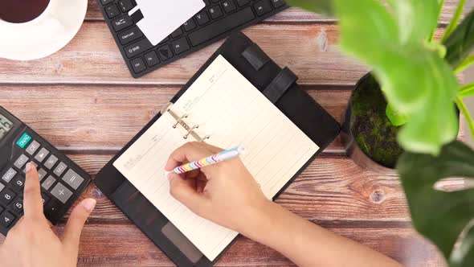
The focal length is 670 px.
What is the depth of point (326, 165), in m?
0.930
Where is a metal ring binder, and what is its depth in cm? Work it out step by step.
Position in the image: (183, 123)
Opposite edges: (163, 106), (203, 141)
Size in pixels = √((203 - 163)² + (141 - 106)²) = 53 px
Actual size ≈ 7.1 cm
Depth = focal length × actual size / size in pixels = 670 × 7.1 / 53 = 89.8 cm
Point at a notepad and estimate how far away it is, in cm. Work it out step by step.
Position in the image: (221, 128)
Opposite edges: (142, 192), (277, 108)
Size in pixels = √((277 - 142)² + (192 - 108)²) = 159 px
Actual size ≈ 21.3 cm
Depth = focal length × actual size / size in pixels = 670 × 21.3 / 159 = 89.8 cm
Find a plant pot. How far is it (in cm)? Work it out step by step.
Position in the image: (369, 129)
Opposite edges: (360, 80), (380, 173)
Size in pixels = √((380 - 360)² + (173 - 80)²) = 95 px
Actual size ≈ 11.8 cm
Depth = focal length × actual size / size in pixels = 670 × 11.8 / 95 = 83.2 cm
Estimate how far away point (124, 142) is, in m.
0.929
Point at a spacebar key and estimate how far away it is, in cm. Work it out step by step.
Position in the image: (221, 26)
Opposite edges: (190, 40), (252, 11)
Size in pixels = √((252 - 190)² + (40 - 11)²) = 68 px
Actual size ≈ 9.5 cm
Depth = focal length × actual size / size in pixels = 670 × 9.5 / 68 = 93.6 cm
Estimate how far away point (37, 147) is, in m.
0.898
